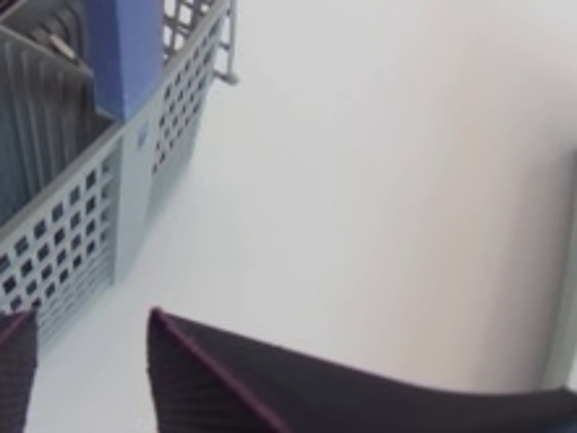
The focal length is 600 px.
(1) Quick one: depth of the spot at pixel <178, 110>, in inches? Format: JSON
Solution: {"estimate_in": 8.2}
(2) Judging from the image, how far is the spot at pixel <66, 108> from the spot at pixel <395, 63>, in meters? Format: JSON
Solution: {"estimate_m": 0.252}
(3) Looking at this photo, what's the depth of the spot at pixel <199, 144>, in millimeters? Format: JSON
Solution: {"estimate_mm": 300}
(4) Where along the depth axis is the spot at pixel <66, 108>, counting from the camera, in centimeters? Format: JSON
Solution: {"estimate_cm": 17.0}
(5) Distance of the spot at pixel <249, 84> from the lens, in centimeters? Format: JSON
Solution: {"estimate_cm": 32.9}
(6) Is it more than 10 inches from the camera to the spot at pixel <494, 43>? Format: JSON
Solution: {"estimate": true}
